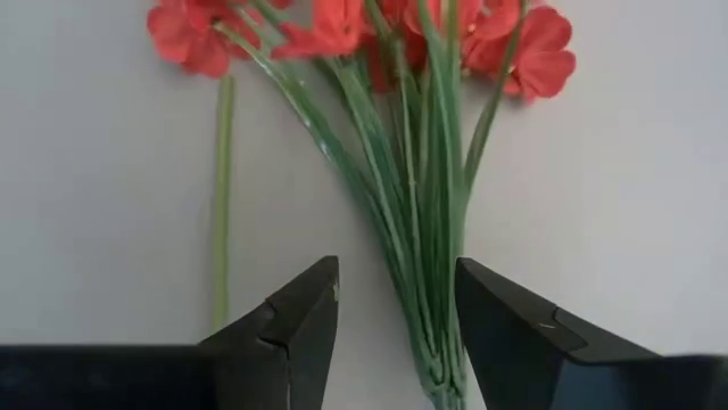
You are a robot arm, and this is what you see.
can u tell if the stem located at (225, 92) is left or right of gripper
left
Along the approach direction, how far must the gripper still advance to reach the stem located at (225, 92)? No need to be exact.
approximately 4 centimeters
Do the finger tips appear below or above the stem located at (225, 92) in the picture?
below
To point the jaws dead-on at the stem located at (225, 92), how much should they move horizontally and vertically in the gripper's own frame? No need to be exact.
6 centimeters to the left, 5 centimeters up
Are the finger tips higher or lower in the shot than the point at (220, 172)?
lower
